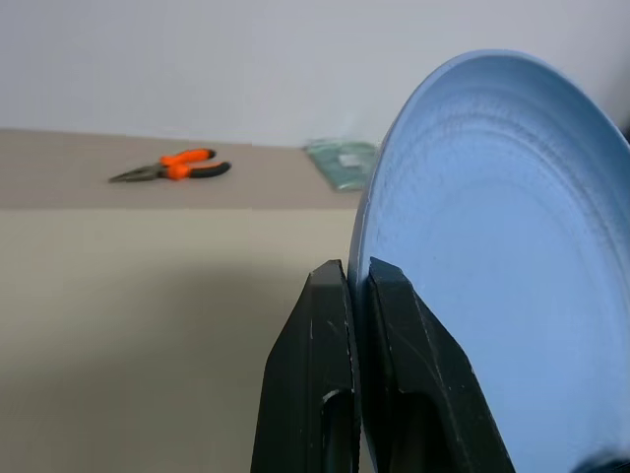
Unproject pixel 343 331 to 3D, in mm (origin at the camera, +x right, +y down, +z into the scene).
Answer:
(5, 16, 69)

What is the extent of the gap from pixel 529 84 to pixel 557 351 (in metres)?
0.110

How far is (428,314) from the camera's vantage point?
7.1 centimetres

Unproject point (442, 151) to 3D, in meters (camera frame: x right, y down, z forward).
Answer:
(0.045, -0.031, 0.139)

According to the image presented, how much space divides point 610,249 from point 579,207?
0.029 meters

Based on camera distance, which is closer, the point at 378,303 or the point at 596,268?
the point at 378,303

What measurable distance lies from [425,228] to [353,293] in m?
0.055

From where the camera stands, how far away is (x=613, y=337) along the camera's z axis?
17.7 centimetres

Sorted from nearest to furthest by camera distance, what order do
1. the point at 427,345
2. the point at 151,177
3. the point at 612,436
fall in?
the point at 427,345 < the point at 612,436 < the point at 151,177

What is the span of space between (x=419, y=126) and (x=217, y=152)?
51.7 cm

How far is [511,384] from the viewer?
5.33 inches

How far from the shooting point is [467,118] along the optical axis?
5.83 inches

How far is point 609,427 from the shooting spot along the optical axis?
0.158 meters

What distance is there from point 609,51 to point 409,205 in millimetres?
1038

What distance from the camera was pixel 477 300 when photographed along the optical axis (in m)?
0.135

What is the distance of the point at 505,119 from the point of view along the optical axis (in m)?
0.162

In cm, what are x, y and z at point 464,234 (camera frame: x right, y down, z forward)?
(5.3, -0.2, 14.0)

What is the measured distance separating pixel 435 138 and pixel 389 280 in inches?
3.03

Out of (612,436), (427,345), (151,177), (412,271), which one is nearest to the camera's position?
(427,345)

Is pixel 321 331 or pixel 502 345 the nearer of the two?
pixel 321 331

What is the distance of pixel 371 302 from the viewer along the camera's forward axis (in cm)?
7.8

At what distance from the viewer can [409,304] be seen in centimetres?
7.3
